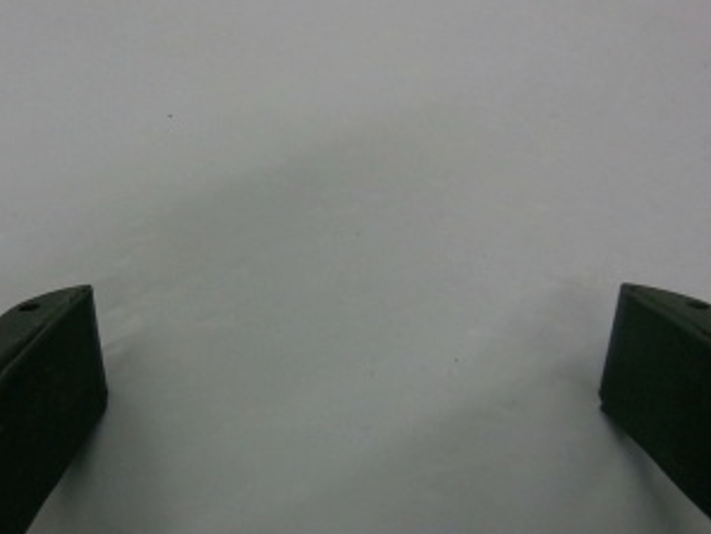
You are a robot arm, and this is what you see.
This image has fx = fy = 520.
1. For this image, determine the depth of pixel (602,5). [m] Leave out the unit.
0.160
2. camera to pixel (386,365) distance pls
[m] Leave out the unit.
0.108
3. how far away is pixel (149,118) from the camera in this shot
[m] Leave out the unit.
0.126
4. Between pixel (118,41) and pixel (329,432), which is nearer the lens?
pixel (329,432)
5. Depth reading at pixel (209,252)? [m] Leave out the unit.
0.113
